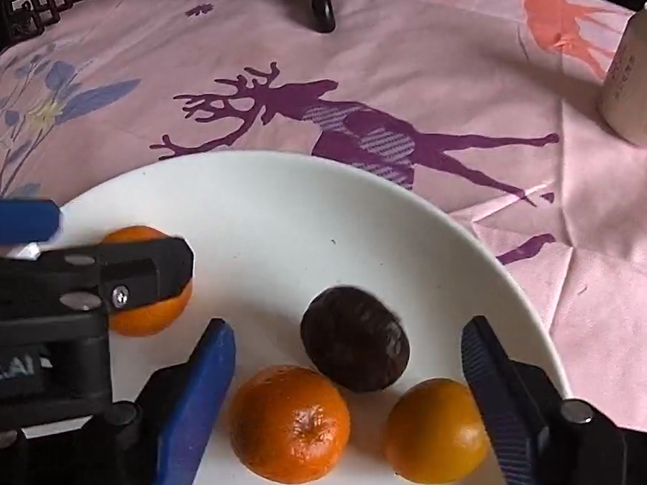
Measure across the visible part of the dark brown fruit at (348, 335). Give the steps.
True span: about 4.1 cm
Endpoints: (310, 302), (398, 378)
Apparent span = sqrt((398 - 310)^2 + (378 - 302)^2) = 116 px
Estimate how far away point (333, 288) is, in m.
0.153
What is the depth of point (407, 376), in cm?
16.6
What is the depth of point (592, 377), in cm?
16.3
